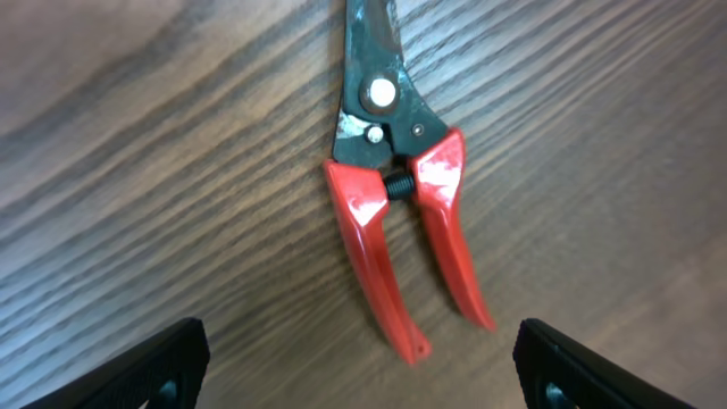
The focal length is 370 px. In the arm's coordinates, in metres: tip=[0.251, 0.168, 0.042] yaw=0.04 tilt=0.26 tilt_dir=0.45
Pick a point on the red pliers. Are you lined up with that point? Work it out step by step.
Red pliers: pixel (392, 130)
Going straight down, the gripper lands at: (326, 239)
Gap right in the picture: about 0.022 m
Gap up in the picture: about 0.045 m
Picture right, in the arm's axes = (cos(yaw), sin(yaw)) = (cos(0.04), sin(0.04)) = (0.999, 0.040)
Picture up, in the arm's axes = (-sin(yaw), cos(yaw)) = (-0.040, 0.999)
Move = gap right * picture right + gap up * picture up = 0.022 * (0.999, 0.040) + 0.045 * (-0.040, 0.999) = (0.020, 0.046) m
New position = tip + move = (0.251, 0.168) + (0.020, 0.046) = (0.271, 0.214) m
Distance to move = sqrt(0.020^2 + 0.046^2) = 0.050 m
Lined up (within 0.02 m)? 0.050 >= 0.02, so no
